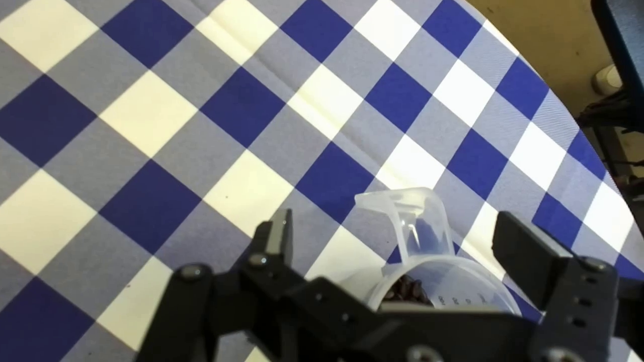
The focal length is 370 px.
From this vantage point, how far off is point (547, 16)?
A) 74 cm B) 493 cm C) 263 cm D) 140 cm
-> D)
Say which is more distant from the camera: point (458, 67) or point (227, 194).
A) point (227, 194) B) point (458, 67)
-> B)
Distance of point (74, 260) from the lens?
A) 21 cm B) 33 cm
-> A)
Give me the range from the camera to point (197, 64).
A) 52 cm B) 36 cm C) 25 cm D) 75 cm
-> C)
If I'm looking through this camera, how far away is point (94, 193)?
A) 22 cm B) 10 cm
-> A)
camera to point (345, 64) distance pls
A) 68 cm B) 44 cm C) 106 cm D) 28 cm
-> D)
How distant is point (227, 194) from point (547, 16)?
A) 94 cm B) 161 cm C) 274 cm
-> B)
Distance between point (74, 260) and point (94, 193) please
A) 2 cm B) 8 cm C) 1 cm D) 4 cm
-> D)
